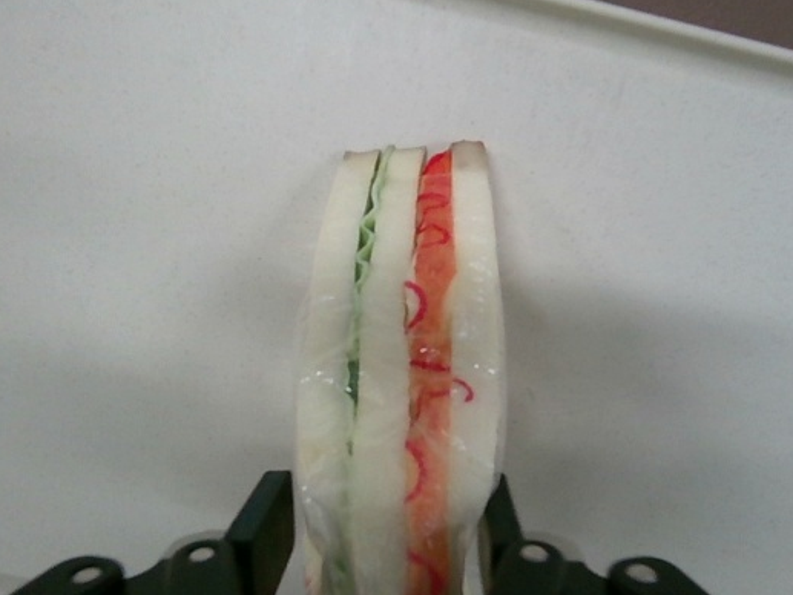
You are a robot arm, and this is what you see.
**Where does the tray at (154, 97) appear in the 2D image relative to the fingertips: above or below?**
above

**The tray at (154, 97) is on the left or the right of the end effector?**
left

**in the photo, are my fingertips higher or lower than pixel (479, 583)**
higher

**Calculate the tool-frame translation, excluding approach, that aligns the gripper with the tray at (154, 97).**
left 7.9 centimeters, up 11.5 centimeters

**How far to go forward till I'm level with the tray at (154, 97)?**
5.1 centimeters

